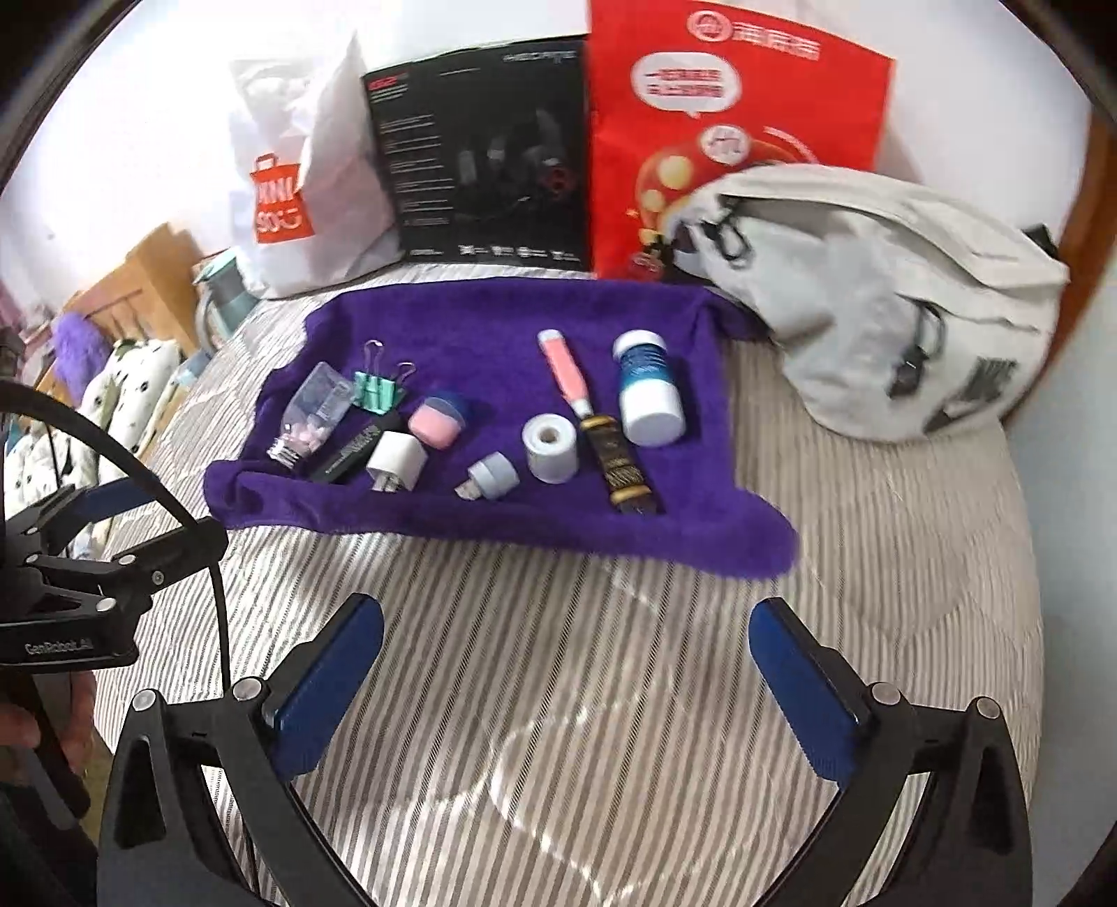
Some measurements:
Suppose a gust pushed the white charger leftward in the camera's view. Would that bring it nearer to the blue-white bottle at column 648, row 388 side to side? No
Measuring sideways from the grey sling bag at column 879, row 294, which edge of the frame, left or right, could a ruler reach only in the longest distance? Left
